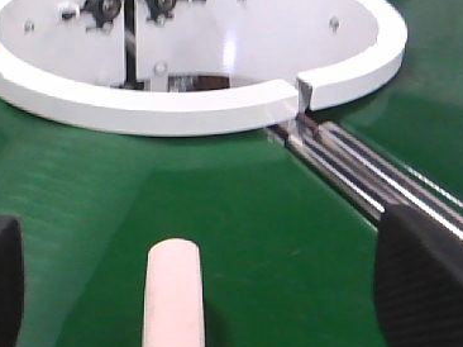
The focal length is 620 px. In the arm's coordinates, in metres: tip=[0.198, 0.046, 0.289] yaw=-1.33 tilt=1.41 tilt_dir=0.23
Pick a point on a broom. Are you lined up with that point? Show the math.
Broom: at (173, 329)
Going straight down, the gripper lands: below the image
Gap right in the image ≈ -0.001 m
Gap up in the image ≈ 0.171 m
Image right, in the arm's axes = (cos(yaw), sin(yaw)) = (cos(-1.33), sin(-1.33)) = (0.238, -0.971)
Image up, in the arm's axes = (-sin(yaw), cos(yaw)) = (0.971, 0.238)
Move = gap right × image right + gap up × image up = -0.001 × (0.238, -0.971) + 0.171 × (0.971, 0.238) = (0.166, 0.042) m
Goal = tip + move = (0.198, 0.046) + (0.166, 0.042) = (0.364, 0.088) m
Length of the move = √(0.166² + 0.042²) = 0.171 m
Lined up (within 0.02 m)? 0.171 ≥ 0.02, so no
